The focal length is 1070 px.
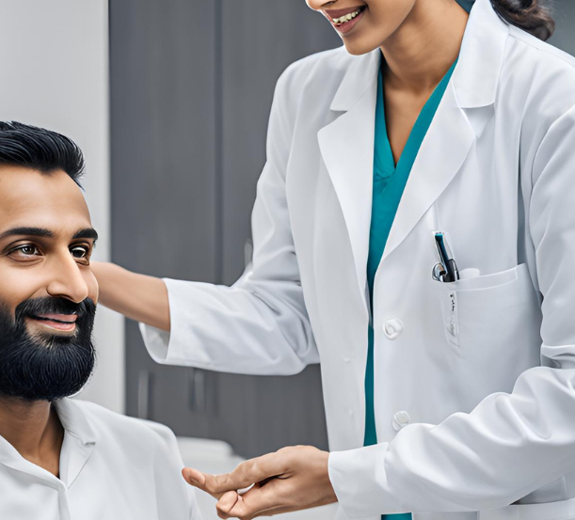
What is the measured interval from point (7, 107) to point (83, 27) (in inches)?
11.2

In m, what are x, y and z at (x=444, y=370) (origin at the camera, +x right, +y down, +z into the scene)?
(0.20, 0.14, 1.38)

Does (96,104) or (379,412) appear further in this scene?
(96,104)

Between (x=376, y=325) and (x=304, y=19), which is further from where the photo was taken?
(x=304, y=19)

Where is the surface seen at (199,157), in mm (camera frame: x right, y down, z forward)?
(-216, -250, 2611)

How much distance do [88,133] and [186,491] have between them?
4.63 feet

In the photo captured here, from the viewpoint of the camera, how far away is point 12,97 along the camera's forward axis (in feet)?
8.63

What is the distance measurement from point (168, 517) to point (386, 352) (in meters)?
0.39

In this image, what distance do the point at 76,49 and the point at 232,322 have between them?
1325mm

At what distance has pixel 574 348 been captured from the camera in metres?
1.26

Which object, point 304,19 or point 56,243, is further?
point 304,19

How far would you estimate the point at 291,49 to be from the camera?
2543 mm

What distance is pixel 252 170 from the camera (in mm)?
2573

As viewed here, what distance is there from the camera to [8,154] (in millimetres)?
1389

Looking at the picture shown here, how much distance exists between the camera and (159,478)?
4.95ft

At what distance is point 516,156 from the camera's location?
1365mm

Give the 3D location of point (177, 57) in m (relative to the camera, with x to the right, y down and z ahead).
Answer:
(-0.27, -0.49, 2.62)

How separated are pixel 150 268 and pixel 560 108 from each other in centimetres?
151

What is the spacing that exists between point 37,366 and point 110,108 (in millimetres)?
1425

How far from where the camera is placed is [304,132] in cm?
159

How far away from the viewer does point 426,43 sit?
1.44 metres
